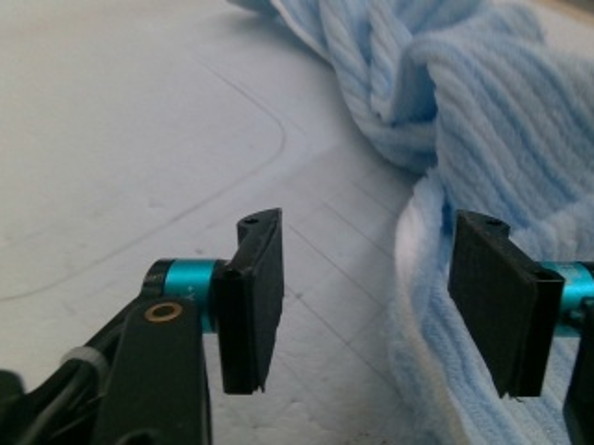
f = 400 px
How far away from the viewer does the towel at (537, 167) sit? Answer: In camera coordinates, the towel at (537, 167) has a depth of 14.3cm.
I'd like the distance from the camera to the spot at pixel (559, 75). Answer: Looking through the camera, the spot at pixel (559, 75) is about 13.6cm away.
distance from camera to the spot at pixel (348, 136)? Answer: In camera coordinates, the spot at pixel (348, 136) has a depth of 20.0cm.
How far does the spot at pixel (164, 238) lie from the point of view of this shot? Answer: From the lens, the spot at pixel (164, 238) is about 15.2cm away.
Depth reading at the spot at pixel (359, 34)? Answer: The spot at pixel (359, 34) sits 21.6cm from the camera.
